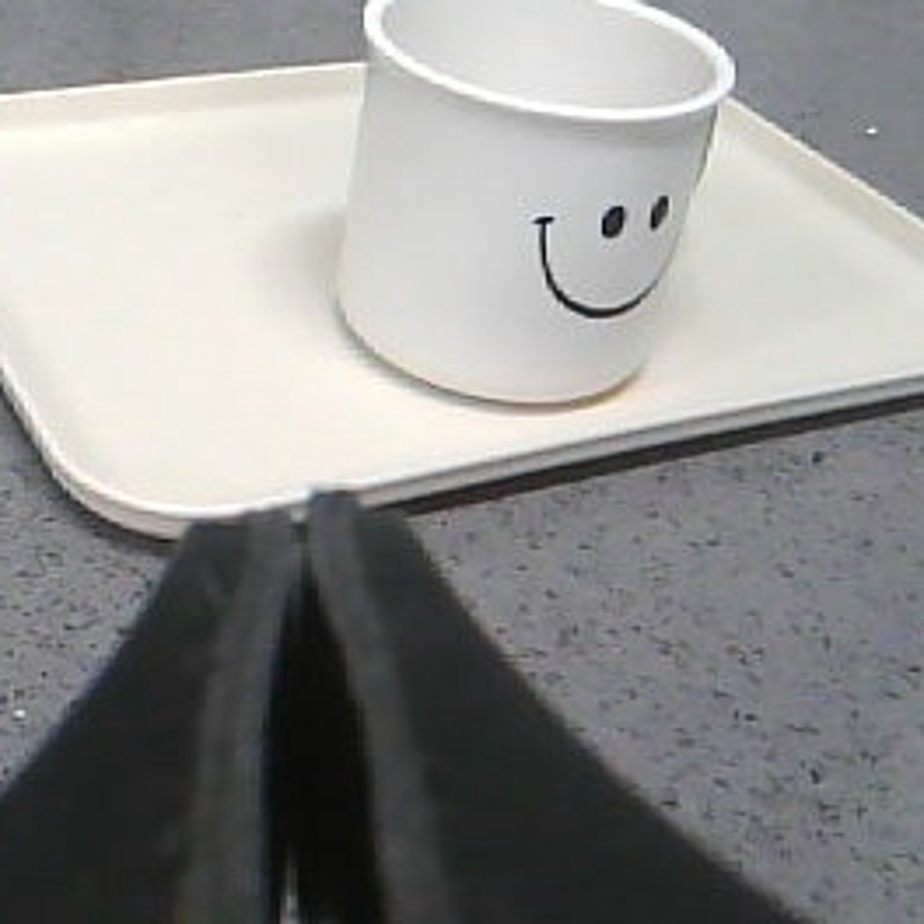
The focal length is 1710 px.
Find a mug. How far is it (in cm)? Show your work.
Pixel: (533, 187)
Edges: (351, 173), (688, 209)
Size in the image = √((688 − 351)² + (209 − 173)²) = 339 px
Physical size ≈ 8.4 cm
Depth = focal length × physical size ÷ size in the image = 1710 × 8.4 ÷ 339 = 42.4 cm
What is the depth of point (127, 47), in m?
0.631
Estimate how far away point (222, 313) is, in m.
0.466
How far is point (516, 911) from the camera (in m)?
0.070
